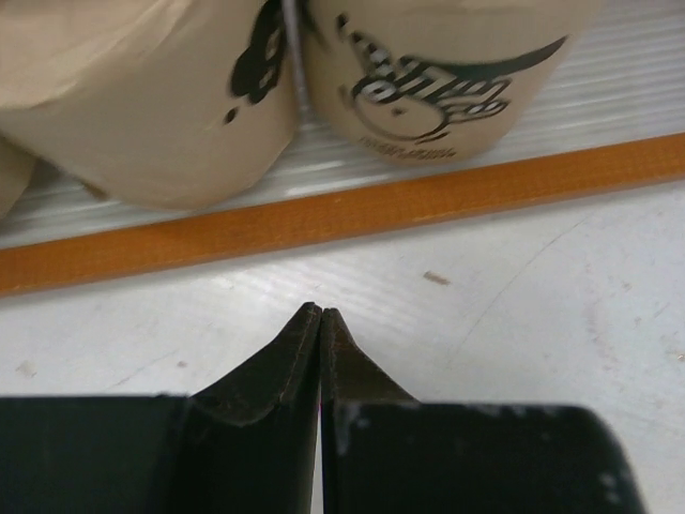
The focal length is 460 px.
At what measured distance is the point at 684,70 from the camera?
23.0 cm

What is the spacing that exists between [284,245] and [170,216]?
54mm

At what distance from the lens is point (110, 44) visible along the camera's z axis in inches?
3.67

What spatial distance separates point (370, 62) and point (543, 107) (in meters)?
0.13

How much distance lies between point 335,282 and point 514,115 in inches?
4.07

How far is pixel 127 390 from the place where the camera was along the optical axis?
0.21 metres

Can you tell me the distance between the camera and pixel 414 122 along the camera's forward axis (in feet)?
0.52

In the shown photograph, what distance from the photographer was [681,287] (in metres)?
0.22

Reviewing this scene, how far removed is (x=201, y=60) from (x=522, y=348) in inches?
7.09

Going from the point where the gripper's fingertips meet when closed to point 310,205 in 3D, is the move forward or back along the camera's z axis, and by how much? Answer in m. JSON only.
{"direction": "forward", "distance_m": 0.050}

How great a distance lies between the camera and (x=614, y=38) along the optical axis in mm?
232

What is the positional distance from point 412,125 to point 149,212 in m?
0.13

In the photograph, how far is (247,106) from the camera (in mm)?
143

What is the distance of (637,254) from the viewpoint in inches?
8.74

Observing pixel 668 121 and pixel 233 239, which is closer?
pixel 233 239

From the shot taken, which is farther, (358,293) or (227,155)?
(358,293)

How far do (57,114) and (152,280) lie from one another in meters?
0.13

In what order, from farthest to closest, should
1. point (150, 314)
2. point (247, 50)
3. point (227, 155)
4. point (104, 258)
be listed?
1. point (150, 314)
2. point (104, 258)
3. point (227, 155)
4. point (247, 50)

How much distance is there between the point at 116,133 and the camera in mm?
114

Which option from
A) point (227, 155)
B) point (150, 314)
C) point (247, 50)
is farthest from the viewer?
point (150, 314)

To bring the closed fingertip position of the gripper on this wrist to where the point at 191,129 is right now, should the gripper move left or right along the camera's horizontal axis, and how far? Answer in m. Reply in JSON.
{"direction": "left", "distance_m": 0.036}

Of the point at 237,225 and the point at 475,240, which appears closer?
the point at 237,225

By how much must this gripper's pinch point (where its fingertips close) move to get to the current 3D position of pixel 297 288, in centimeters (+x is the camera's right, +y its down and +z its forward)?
(-1.4, -0.4, 6.8)

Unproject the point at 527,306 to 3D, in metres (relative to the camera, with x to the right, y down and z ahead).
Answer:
(0.086, 0.023, 0.217)

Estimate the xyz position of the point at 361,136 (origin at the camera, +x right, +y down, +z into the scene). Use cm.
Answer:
(0.7, -4.7, 18.1)

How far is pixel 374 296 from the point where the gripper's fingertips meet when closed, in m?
0.07

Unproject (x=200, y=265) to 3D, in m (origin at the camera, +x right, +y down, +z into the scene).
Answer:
(-0.067, 0.004, 0.218)
